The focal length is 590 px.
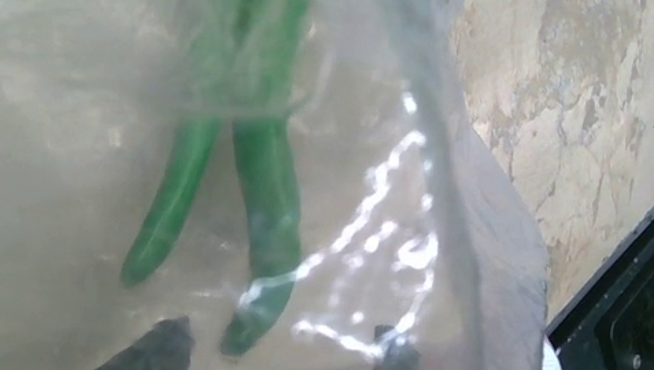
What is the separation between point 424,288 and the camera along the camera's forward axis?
286mm

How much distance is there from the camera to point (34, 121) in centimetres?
17.2

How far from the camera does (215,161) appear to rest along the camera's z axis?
215mm

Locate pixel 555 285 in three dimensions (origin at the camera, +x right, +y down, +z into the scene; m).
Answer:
(0.137, 0.061, 0.354)

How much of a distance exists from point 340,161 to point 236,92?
5.8 cm

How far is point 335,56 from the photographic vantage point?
257 mm

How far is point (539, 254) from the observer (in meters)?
0.34

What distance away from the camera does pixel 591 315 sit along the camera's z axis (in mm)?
375

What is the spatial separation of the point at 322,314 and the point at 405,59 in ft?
0.40

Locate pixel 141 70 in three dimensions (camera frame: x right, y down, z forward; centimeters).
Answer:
(-6.1, -3.8, 19.8)

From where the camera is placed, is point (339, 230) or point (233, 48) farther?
point (339, 230)

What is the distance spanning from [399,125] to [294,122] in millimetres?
58

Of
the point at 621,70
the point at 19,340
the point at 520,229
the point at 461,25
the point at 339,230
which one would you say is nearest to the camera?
the point at 19,340

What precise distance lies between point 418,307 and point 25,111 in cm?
19.2

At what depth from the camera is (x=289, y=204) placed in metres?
0.24

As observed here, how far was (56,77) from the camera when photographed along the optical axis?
0.582 ft

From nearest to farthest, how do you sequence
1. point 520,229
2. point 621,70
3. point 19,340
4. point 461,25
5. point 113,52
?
point 19,340 → point 113,52 → point 461,25 → point 520,229 → point 621,70

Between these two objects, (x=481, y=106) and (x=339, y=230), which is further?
(x=481, y=106)

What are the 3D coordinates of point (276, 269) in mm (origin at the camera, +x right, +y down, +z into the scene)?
(-20, 33, 231)

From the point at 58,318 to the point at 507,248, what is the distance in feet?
0.77

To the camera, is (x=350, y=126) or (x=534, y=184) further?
(x=534, y=184)

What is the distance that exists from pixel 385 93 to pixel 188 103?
3.88 inches

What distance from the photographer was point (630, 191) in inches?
16.41
